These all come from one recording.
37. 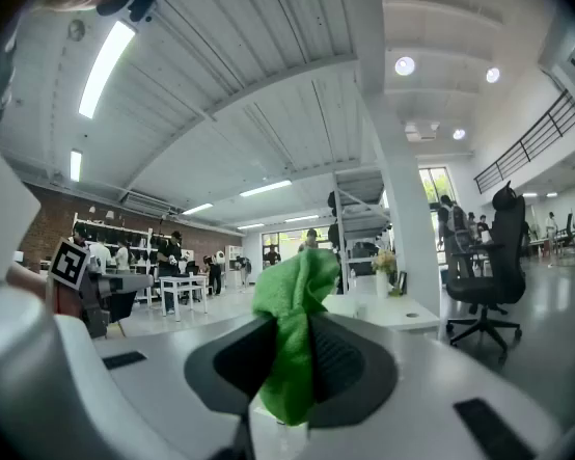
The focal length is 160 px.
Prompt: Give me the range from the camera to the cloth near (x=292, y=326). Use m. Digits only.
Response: 0.09

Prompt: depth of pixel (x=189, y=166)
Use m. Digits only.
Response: 2.74

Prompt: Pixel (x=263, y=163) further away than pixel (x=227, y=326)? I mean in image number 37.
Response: yes

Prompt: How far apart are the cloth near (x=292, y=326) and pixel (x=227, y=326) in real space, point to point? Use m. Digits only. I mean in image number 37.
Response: 0.04

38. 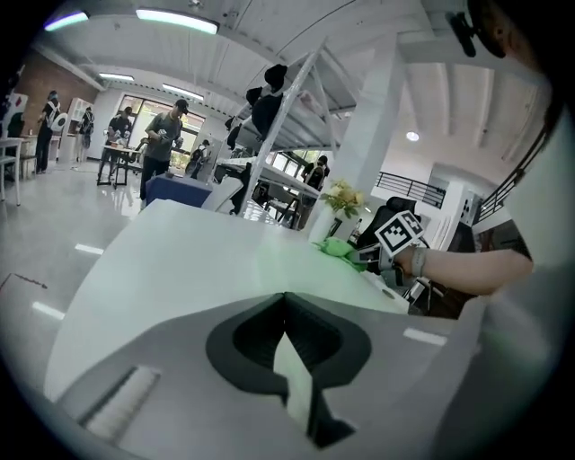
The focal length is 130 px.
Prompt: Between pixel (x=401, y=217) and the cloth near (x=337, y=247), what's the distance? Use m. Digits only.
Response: 0.19

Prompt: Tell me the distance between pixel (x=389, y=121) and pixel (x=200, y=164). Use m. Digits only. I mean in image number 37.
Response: 3.12

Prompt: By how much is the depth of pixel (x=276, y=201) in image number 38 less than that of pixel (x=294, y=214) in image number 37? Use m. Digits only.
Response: 3.16

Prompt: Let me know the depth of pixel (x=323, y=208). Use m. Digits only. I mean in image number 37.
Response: 4.99

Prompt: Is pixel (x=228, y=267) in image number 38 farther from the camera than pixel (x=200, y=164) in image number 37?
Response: no

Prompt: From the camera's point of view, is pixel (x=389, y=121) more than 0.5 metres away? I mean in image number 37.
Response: yes

